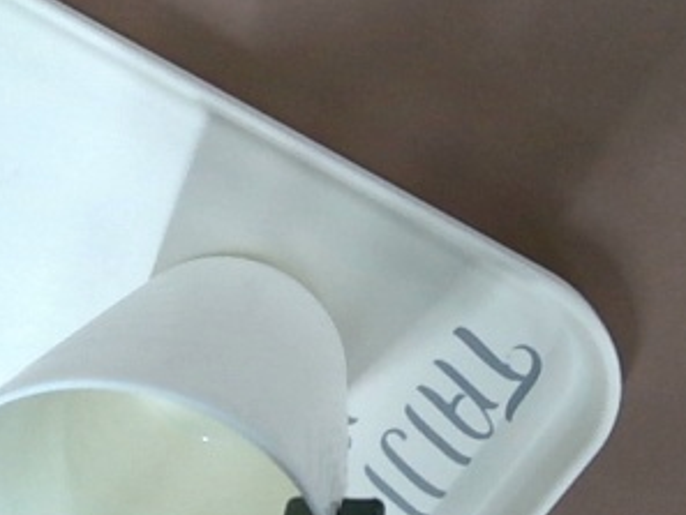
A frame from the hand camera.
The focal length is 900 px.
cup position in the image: x=135, y=446
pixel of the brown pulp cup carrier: no brown pulp cup carrier visible
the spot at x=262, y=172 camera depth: 21 centimetres
